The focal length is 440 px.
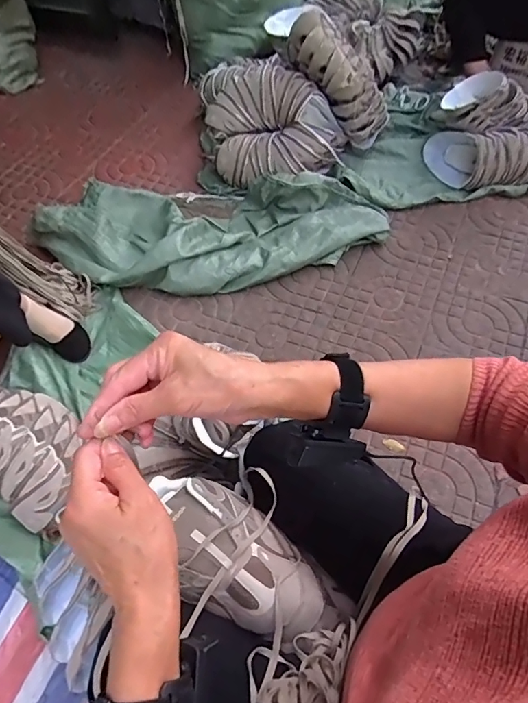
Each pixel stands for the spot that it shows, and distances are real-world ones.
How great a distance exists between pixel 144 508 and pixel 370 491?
0.332 meters

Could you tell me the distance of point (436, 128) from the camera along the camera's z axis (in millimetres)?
1625

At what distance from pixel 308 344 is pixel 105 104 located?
1.318 meters

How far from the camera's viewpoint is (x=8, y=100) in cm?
185.9

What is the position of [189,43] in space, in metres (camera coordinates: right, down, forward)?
(-0.258, -1.101, 1.792)

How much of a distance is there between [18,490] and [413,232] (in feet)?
4.046

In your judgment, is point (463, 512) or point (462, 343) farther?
point (462, 343)

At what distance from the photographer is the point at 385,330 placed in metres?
1.167

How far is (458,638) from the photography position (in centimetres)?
24.7

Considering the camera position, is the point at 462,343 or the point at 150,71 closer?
the point at 462,343

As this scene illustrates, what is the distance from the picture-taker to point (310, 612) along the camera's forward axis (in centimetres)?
49.7

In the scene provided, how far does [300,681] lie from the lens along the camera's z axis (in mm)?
417

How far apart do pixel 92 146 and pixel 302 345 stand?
1109 millimetres

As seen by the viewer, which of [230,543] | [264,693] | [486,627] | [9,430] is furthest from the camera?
[9,430]

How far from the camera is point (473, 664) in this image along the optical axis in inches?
8.90

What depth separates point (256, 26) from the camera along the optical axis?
67.65 inches

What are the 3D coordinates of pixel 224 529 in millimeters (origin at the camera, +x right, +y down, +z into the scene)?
(-48, 227, 537)

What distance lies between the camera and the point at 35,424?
2.893ft

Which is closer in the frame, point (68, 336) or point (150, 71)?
point (68, 336)

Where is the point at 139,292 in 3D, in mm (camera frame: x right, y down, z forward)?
(-332, -147, 1266)

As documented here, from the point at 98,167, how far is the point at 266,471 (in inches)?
54.31

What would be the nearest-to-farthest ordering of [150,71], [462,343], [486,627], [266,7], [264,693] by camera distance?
[486,627] → [264,693] → [462,343] → [266,7] → [150,71]

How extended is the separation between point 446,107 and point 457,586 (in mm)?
1590
